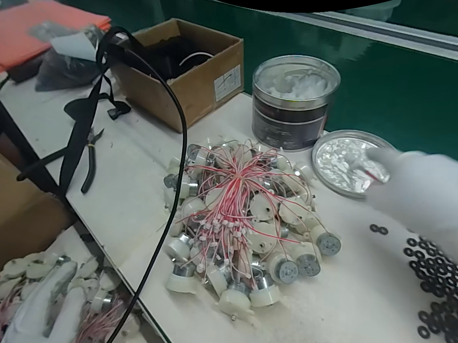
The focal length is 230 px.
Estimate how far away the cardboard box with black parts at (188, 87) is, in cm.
48.4
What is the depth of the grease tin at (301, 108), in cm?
39.5
